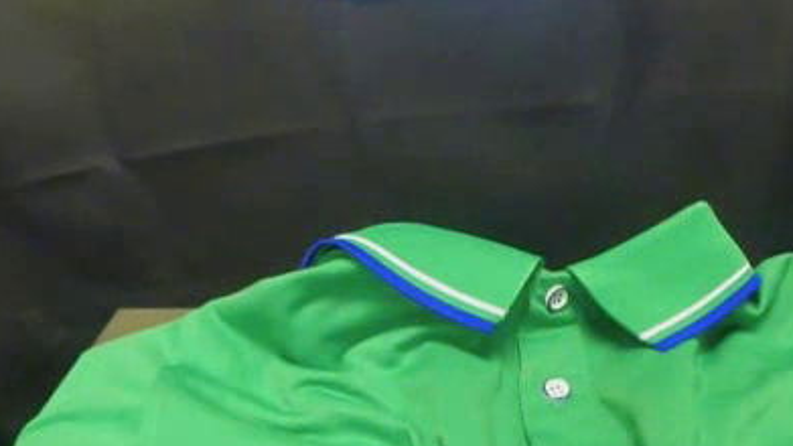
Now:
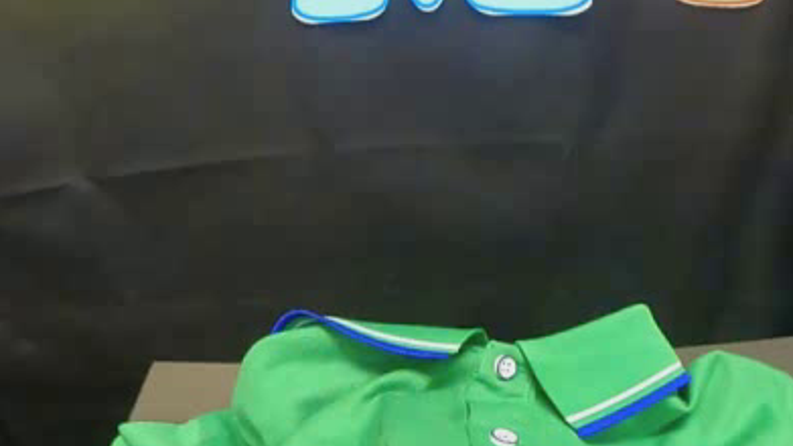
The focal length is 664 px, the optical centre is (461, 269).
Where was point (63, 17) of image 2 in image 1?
[86, 2]
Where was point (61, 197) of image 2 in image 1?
[91, 180]
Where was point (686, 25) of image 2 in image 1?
out of view
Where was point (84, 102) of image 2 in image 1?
[109, 84]
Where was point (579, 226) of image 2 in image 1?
[628, 195]
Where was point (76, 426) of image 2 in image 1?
hidden
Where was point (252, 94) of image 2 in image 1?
[277, 68]
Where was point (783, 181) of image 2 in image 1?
out of view
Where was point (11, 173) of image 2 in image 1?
[40, 157]
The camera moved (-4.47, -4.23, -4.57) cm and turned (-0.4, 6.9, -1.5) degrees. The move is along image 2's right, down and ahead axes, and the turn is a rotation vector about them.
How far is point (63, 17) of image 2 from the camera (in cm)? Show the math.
Match in image 1: (86, 2)
Lens distortion: too large to triangulate
Estimated depth ~ 62.6 cm
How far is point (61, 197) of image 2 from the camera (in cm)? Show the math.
Match in image 1: (91, 180)
Lens distortion: too large to triangulate
Estimated depth ~ 70.3 cm
